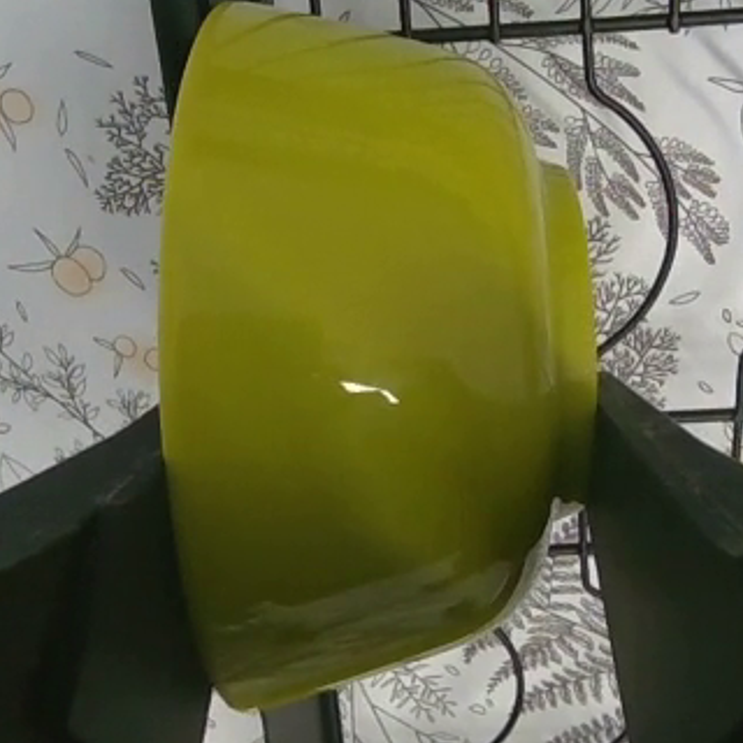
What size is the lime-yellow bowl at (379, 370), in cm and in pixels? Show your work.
True size ≈ 8.6 cm
Opposite edges: (378, 33), (378, 669)
Size in pixels = 669 - 33 = 636 px
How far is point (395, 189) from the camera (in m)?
0.11
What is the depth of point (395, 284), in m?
0.11
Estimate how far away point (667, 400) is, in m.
0.23
